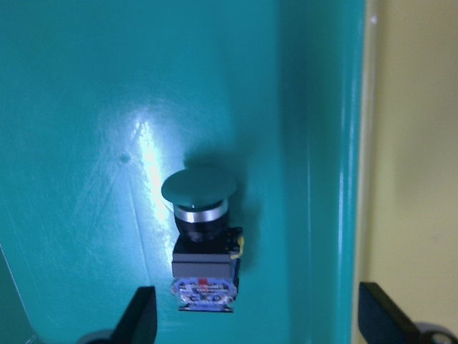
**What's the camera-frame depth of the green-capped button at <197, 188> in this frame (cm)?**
17.3 centimeters

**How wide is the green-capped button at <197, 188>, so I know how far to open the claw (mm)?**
40 millimeters

